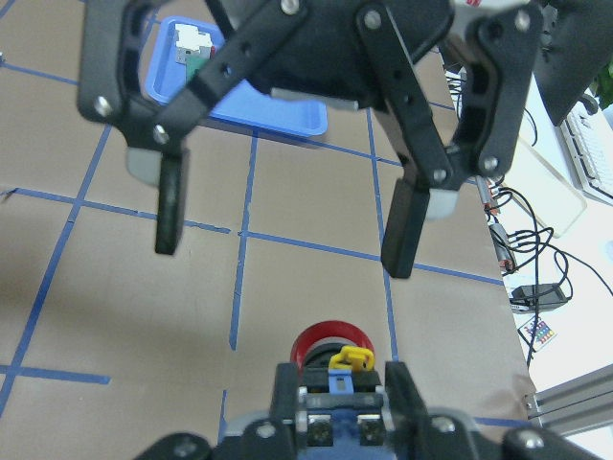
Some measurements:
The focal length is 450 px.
Query: farther from camera: point column 475, row 361 than point column 142, row 346?
Result: yes
Query: farther from camera: point column 184, row 304 than point column 315, row 193?
Result: no
Query: farther from camera: point column 583, row 120 than point column 413, row 405?
Result: yes
Query: How far is point column 583, row 120 located from point column 174, row 305? I need it in cm. Roughly is fine. Leave out the unit.
Result: 134
Query: How far away does point column 174, row 305 sit from the point where this was shot? I need it in cm. Roughly is fine. Leave out the unit.
Result: 59
Query: What distance separates point column 315, row 193 from point column 184, row 304? I need it in cm. Roughly is fine. Leave out the unit.
Result: 31
Query: What's the straight distance from point column 413, row 405 over to point column 142, row 346? I need it in cm. Roughly is fine. Leave out the unit.
Result: 50
